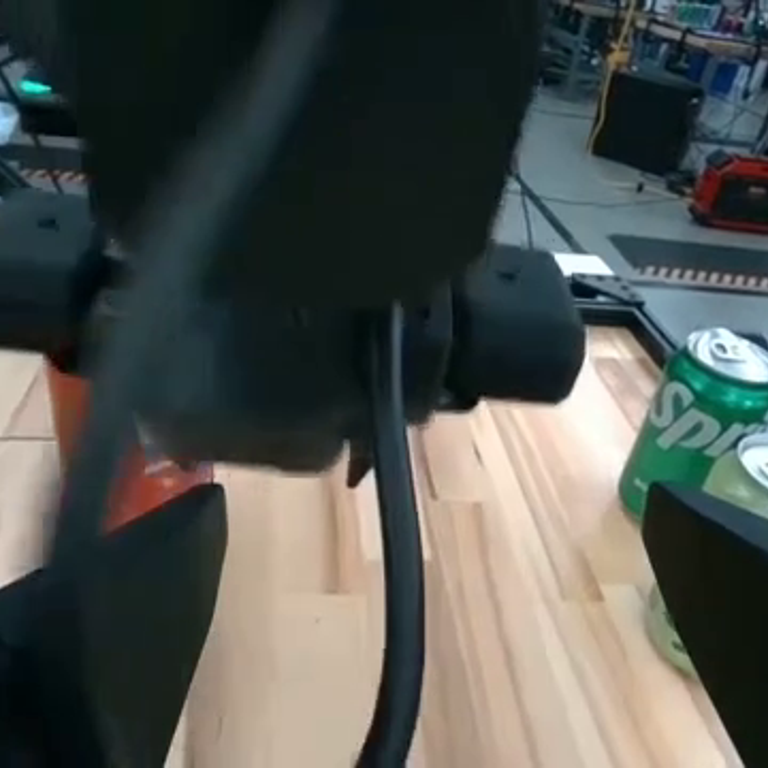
To close the horizontal gap between the orange can at column 154, row 481 and the gripper by moving only the orange can at column 154, row 481, should it be shifted right or left?

right

Does a push to the left in the image carry the green can at column 713, row 406 toward or away from the orange can at column 154, row 481?

toward

